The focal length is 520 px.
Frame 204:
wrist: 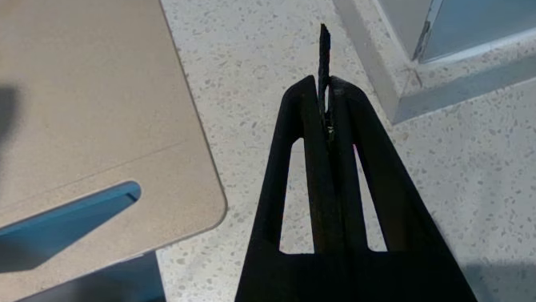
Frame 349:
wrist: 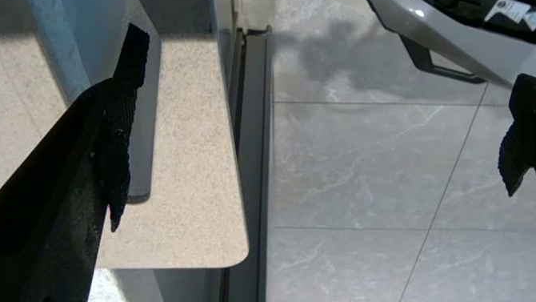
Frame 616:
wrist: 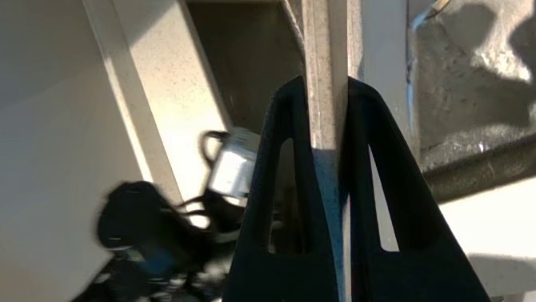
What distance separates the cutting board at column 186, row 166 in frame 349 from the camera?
174 millimeters
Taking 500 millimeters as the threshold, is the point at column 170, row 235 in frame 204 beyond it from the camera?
no
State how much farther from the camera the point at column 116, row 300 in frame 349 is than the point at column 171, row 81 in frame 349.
123 millimeters
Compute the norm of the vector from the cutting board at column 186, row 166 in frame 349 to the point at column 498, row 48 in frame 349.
805 millimeters
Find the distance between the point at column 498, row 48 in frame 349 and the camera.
842 millimeters
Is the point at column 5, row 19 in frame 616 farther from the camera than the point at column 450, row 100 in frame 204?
yes
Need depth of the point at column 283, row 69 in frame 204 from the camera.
366 millimeters
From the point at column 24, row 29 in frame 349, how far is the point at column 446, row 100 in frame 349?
1202 millimeters
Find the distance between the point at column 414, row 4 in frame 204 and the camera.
281 millimeters
